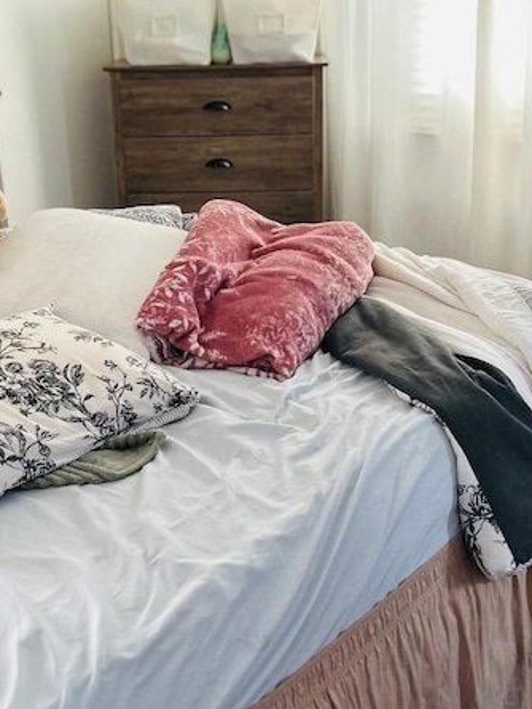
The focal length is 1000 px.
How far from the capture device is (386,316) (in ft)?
6.36

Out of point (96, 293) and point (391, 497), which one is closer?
point (391, 497)

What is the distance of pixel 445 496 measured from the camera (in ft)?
5.38

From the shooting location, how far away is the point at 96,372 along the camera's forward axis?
162 cm

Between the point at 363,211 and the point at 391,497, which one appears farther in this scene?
the point at 363,211

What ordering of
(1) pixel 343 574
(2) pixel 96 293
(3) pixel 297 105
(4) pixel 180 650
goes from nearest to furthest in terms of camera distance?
(4) pixel 180 650, (1) pixel 343 574, (2) pixel 96 293, (3) pixel 297 105

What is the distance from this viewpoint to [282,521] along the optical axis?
1.37 metres

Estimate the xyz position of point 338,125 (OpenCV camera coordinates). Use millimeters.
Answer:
(270, -858, 3767)

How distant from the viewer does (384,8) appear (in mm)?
3534

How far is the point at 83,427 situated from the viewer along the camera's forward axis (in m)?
1.55

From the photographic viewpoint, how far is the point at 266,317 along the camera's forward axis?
6.16ft

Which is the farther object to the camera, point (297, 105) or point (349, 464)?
point (297, 105)

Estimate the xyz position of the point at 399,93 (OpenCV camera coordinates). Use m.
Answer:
(0.47, -0.93, 3.59)

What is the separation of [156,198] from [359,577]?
2442 millimetres

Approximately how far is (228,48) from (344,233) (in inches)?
63.6

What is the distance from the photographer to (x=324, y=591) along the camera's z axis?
140cm

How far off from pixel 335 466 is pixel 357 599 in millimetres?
199

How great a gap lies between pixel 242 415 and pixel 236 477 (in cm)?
21

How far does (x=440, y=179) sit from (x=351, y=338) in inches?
73.1

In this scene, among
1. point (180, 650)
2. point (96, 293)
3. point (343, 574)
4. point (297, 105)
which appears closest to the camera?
point (180, 650)

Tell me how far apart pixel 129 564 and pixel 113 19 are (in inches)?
109

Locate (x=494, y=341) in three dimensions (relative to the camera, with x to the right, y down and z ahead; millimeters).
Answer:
(445, -25, 1965)

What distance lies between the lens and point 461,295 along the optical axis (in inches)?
82.6
